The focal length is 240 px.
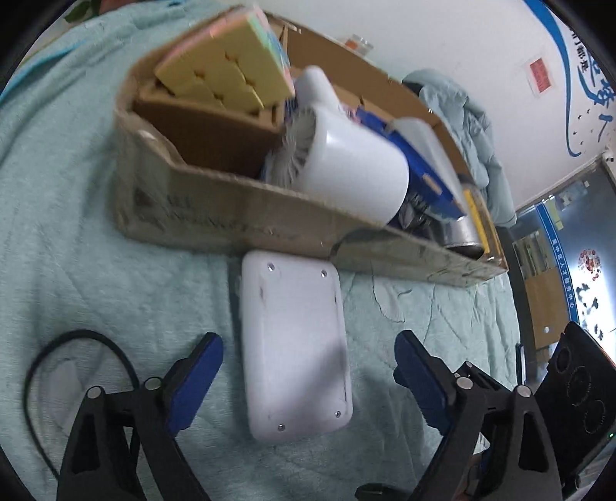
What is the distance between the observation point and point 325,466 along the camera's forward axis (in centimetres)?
12.4

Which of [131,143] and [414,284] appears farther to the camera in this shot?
[414,284]

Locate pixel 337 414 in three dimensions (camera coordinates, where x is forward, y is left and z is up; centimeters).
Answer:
(12.6, -1.8, -9.1)

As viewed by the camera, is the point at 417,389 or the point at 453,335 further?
the point at 453,335

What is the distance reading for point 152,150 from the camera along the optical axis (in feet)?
0.21

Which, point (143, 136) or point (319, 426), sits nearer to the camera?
point (143, 136)

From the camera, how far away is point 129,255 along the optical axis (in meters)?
0.11

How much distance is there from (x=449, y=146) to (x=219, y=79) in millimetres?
463

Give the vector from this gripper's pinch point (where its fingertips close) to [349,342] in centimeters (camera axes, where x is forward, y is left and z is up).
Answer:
(4.5, -3.2, -2.3)

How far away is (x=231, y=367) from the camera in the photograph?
125 millimetres

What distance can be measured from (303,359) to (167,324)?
0.08 m

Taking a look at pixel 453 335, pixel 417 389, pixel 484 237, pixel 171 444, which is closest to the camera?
pixel 171 444

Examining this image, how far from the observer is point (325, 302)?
5.82 inches

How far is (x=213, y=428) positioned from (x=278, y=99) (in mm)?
191

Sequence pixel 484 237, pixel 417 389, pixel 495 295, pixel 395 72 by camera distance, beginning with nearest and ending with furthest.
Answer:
1. pixel 417 389
2. pixel 484 237
3. pixel 495 295
4. pixel 395 72

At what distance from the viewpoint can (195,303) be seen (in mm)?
126

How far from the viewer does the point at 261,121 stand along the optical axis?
0.11 metres

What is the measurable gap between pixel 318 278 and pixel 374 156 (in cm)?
8.1

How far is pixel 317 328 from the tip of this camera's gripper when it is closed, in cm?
1.0

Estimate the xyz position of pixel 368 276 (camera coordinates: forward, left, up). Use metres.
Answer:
(0.208, -0.055, -0.008)

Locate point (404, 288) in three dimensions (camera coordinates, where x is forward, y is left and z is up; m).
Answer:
(0.229, -0.099, -0.022)

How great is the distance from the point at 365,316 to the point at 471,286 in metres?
0.26

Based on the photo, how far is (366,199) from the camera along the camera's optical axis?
0.11 metres

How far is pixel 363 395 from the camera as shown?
0.537 feet

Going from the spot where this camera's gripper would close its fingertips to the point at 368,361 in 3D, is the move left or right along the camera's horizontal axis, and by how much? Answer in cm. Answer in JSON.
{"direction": "right", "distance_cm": 4.9}

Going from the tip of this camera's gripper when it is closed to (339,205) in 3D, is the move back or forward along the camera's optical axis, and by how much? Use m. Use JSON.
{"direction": "back", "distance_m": 0.021}

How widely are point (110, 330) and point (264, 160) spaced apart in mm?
131
